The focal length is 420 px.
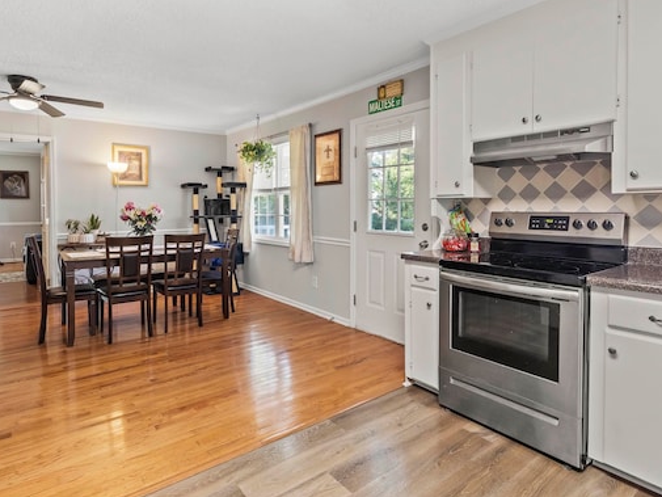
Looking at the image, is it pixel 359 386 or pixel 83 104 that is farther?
pixel 83 104

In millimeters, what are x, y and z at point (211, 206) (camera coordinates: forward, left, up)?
(5773, 1672, 587)

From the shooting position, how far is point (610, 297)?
1.90 metres

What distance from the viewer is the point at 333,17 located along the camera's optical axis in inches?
103

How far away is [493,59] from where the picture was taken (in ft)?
8.43

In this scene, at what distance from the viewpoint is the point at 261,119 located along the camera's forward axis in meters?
5.45

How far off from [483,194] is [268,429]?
1.97 metres

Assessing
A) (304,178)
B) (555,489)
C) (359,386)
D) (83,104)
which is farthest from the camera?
(304,178)

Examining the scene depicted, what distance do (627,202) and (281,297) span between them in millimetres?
3828

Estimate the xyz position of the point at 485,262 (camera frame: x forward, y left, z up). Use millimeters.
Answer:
(2325, -837, -77)

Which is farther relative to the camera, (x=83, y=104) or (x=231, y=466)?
(x=83, y=104)

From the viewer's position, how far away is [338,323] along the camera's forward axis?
439 centimetres

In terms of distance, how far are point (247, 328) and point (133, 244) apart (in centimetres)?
134

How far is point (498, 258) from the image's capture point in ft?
8.15

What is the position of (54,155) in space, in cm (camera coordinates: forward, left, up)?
(509, 348, 117)

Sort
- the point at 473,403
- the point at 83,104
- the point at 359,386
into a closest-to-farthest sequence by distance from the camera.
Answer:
the point at 473,403
the point at 359,386
the point at 83,104

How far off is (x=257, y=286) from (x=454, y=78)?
153 inches

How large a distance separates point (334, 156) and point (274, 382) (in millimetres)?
2378

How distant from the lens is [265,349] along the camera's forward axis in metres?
3.56

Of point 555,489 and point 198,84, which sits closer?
point 555,489

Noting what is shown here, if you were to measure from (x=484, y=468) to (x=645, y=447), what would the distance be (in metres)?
0.65

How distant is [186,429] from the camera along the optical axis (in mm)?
2274

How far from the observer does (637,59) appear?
6.65 ft
